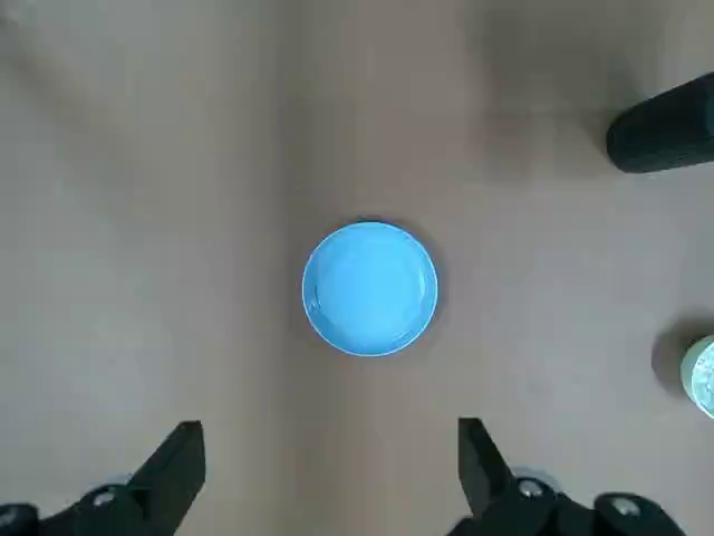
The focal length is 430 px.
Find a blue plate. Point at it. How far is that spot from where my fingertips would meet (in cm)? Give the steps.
Where the fingertips would meet: at (334, 421), depth ≈ 15.6 cm
Blue plate: at (370, 289), depth ≈ 65.3 cm
Forward = object depth - fingertip depth = 65.3 - 15.6 = 49.7 cm
Right of the fingertips ≈ 2.7 cm
Down from the fingertips ≈ -2.5 cm
Straight-line distance = √(forward² + right² + down²) = √(49.7² + 2.7² + (-2.5)²) = 49.8 cm
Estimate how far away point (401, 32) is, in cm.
61.7
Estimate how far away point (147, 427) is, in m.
0.683
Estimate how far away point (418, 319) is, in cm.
64.9
